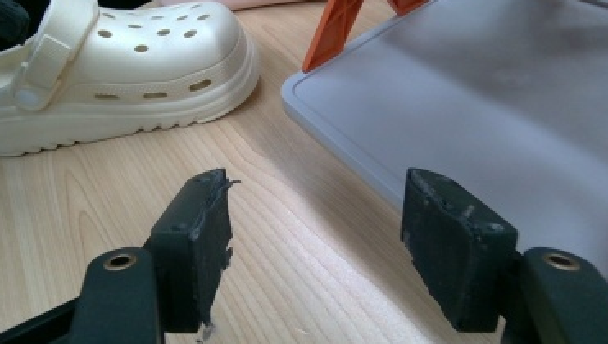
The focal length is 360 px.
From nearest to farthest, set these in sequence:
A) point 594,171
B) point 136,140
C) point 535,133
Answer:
1. point 594,171
2. point 535,133
3. point 136,140

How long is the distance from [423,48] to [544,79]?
89 mm

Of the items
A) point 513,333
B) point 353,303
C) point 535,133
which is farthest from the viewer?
point 535,133

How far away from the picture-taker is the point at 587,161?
21.4 cm

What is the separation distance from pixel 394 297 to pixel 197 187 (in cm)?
14.0

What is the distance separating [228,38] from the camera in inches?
10.14

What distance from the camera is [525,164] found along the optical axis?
0.22 metres

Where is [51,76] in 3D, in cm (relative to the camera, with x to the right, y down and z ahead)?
(-17.6, -6.7, 23.9)

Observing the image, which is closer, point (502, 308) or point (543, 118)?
point (502, 308)

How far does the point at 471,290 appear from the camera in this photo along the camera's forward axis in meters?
0.07

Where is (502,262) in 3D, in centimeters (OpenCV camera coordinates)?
(4.0, 1.8, 7.2)

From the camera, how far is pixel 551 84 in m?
0.26

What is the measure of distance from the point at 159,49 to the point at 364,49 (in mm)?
163

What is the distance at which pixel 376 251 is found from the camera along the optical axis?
0.20m

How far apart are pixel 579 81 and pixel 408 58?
116 mm

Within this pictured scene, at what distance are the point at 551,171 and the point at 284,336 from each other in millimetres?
179

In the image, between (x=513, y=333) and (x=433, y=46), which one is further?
(x=433, y=46)

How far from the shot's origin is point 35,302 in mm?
211

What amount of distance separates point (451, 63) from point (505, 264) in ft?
0.80

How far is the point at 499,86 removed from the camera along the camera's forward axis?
0.26m

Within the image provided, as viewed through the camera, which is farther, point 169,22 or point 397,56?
point 397,56

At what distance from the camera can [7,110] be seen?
0.26 metres

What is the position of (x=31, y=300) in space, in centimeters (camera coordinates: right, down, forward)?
(-17.0, 8.0, 21.2)
